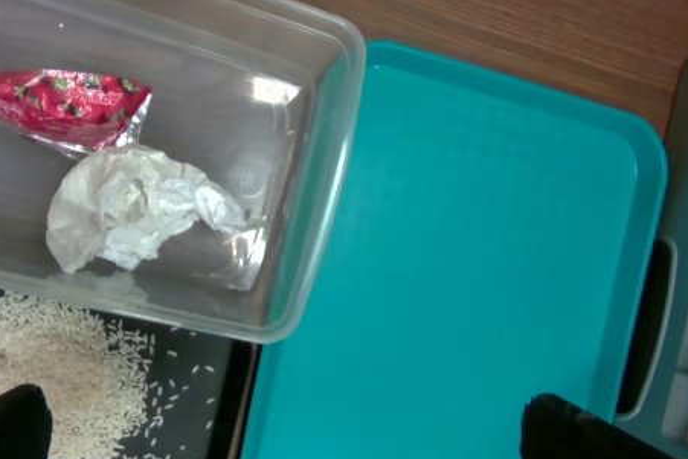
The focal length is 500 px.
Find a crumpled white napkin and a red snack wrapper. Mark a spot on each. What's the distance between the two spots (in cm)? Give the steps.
Crumpled white napkin: at (142, 208), depth ≈ 32.8 cm
Red snack wrapper: at (35, 96), depth ≈ 31.3 cm
Offset in the image plane ≈ 9.5 cm
Depth offset = 32.8 - 31.3 = 1.5 cm
Distance = √(offset in the image plane² + depth offset²) = √(9.5² + 1.5²) = 9.6 cm
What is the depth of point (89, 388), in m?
0.353
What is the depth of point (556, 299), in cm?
41.4
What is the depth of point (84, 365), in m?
0.352
